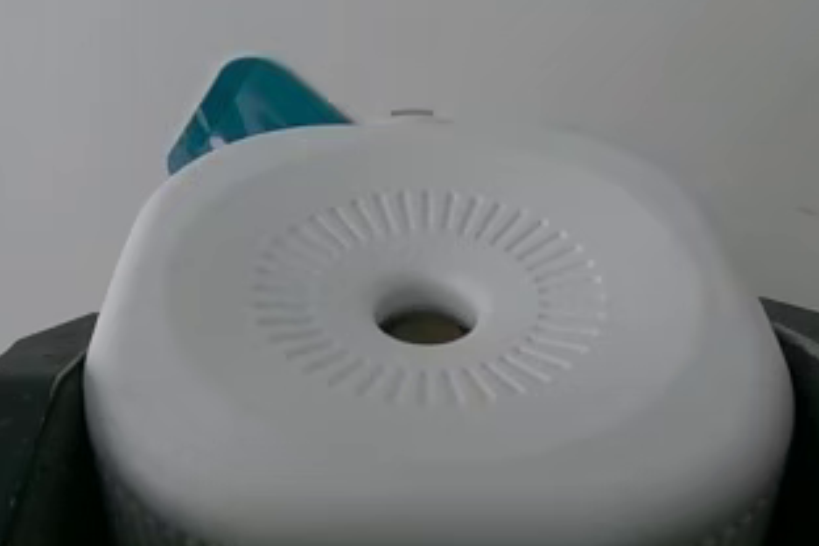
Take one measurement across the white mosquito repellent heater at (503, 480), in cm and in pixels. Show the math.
True span ~ 4.7 cm
Edges: (106, 480), (775, 480)
Span in the image = 775 - 106 = 669 px
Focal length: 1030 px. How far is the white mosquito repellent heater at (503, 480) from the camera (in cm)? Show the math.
Depth = focal length * true span / span in the image = 1030 * 4.7 / 669 = 7.2 cm
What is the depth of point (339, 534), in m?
0.067
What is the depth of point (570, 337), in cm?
8.0
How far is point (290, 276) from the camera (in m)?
0.086
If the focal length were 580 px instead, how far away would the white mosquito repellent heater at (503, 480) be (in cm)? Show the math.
Depth = focal length * true span / span in the image = 580 * 4.7 / 669 = 4.1 cm
